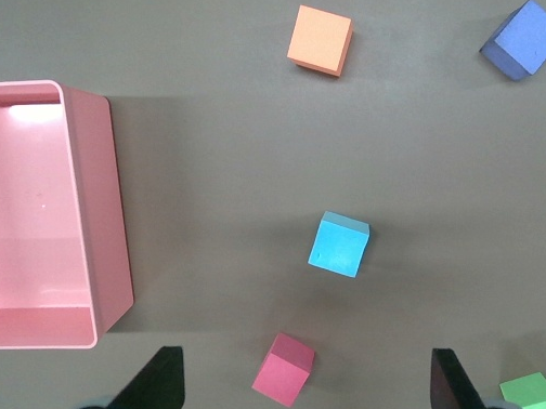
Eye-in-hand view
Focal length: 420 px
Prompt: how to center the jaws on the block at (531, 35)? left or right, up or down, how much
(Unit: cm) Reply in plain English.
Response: Pointing the fingers straight at the block at (531, 35) calls for a shift of 22.6 centimetres right and 21.8 centimetres up.

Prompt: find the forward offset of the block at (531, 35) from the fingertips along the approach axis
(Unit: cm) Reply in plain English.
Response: Depth-wise, along the approach, the block at (531, 35) lies in front of the fingers by 31.9 centimetres.

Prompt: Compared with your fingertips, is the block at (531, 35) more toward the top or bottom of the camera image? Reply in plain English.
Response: The block at (531, 35) is nearer the top of the camera image than the fingertips.

